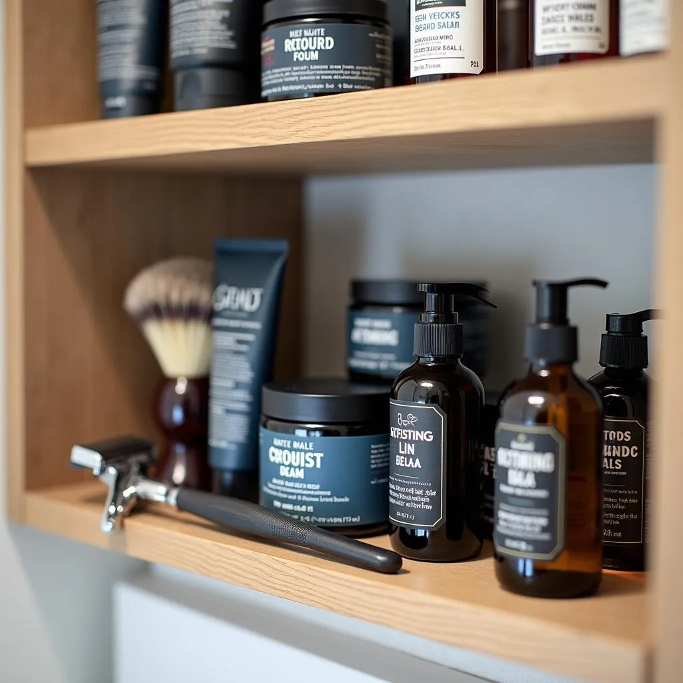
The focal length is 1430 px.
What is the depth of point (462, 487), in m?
0.654
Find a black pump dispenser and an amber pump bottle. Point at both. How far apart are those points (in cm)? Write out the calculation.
Black pump dispenser: at (437, 435), depth ≈ 64.1 cm
Amber pump bottle: at (550, 462), depth ≈ 59.0 cm
Gap in the image plane ≈ 4.4 cm
Depth gap = 64.1 − 59.0 = 5.1 cm
Straight-line distance = √(gap in the image plane² + depth gap²) = √(4.4² + 5.1²) = 6.7 cm
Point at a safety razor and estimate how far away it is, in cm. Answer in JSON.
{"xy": [210, 507], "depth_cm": 70.1}
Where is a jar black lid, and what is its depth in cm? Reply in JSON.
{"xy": [325, 401], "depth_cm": 68.5}
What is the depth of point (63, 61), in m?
0.790
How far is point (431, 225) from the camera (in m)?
0.830
